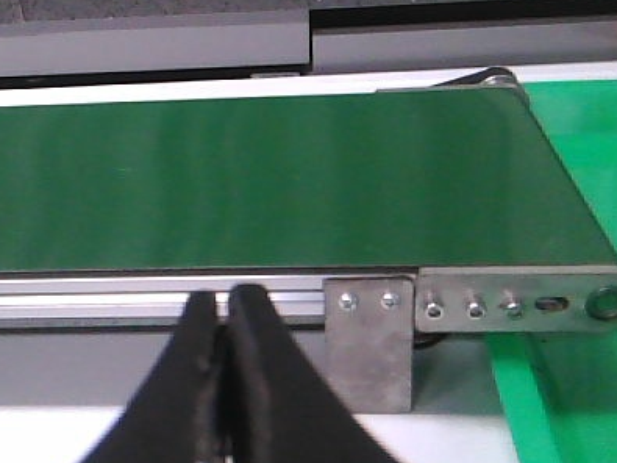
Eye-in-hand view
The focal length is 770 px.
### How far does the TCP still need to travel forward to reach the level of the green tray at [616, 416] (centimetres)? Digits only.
14.8

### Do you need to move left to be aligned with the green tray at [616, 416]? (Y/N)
N

